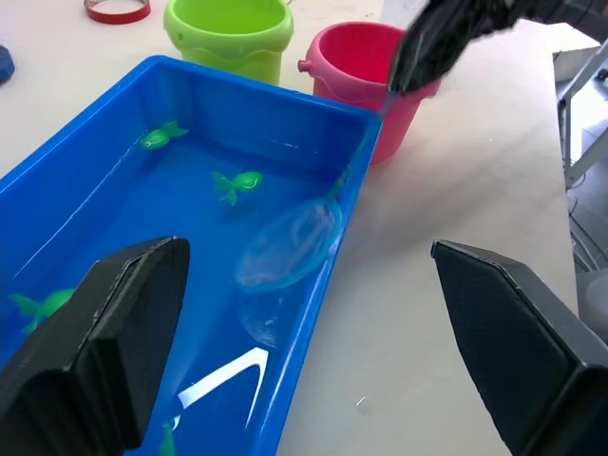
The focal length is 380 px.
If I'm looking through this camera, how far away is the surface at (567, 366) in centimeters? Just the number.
5.8
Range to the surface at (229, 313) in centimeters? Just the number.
23.7
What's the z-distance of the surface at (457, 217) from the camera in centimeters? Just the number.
33.9
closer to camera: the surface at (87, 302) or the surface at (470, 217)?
surface at (87, 302)
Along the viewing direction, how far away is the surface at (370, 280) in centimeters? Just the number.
28.1
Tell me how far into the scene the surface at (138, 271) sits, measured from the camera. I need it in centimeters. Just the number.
7.0
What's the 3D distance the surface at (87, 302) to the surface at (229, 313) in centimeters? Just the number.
17.9
